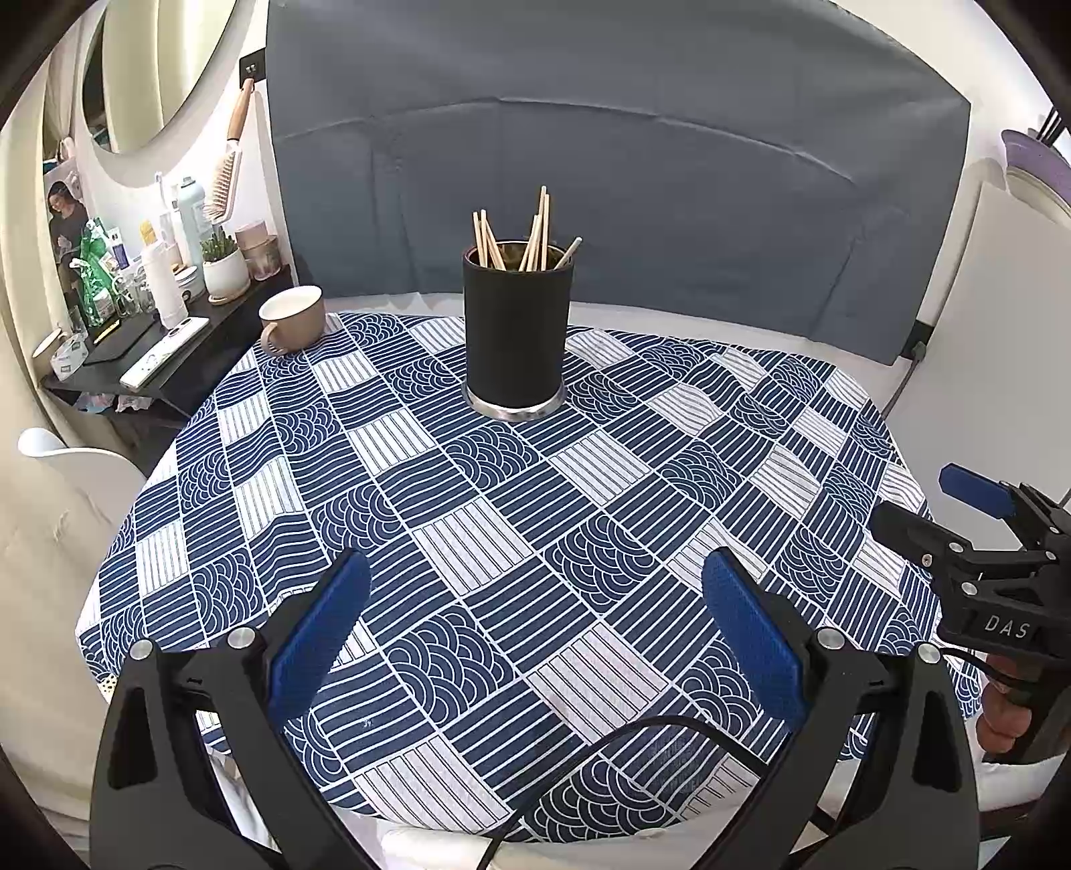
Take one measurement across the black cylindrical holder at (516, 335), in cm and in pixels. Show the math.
Physical size ≈ 19.3 cm
Edges: (518, 241), (518, 421)
Apparent size = 421 − 241 = 180 px
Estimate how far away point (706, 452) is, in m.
0.412
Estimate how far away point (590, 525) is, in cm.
34.8
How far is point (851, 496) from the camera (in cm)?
37.5
